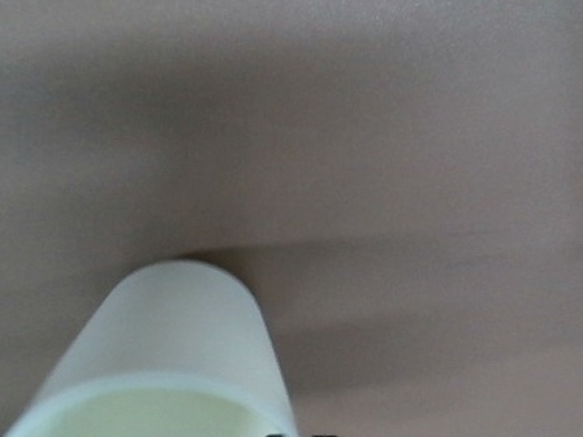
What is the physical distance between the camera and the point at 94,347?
0.15m

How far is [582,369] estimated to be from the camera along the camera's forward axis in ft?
0.71

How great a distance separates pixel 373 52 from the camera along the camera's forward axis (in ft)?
0.61

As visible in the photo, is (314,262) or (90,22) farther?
(314,262)

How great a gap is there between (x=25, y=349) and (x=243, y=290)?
83 millimetres

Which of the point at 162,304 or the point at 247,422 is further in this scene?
the point at 247,422

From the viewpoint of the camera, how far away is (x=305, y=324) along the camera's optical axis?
21.2 centimetres

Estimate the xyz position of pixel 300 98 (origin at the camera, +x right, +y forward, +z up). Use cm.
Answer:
(0.3, 19.0, 3.7)

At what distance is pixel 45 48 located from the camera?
18.8cm

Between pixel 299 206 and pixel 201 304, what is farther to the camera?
pixel 299 206

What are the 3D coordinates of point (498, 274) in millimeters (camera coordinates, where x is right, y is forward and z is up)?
(72, 205, -20)

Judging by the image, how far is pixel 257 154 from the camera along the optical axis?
19.5 cm

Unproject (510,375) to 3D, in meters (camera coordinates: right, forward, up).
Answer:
(0.082, 0.217, -0.059)

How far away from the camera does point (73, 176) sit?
0.20 metres

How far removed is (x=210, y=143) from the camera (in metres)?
0.20

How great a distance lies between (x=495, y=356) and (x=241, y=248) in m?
0.10

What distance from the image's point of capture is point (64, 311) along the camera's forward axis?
0.21m

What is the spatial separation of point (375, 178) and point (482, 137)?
3.7 centimetres

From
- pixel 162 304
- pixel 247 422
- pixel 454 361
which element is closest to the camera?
pixel 162 304

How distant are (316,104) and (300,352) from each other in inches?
3.45

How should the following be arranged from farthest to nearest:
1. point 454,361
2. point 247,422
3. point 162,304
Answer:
point 454,361 → point 247,422 → point 162,304

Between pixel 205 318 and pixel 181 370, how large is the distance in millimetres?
32

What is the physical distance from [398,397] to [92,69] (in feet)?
0.50
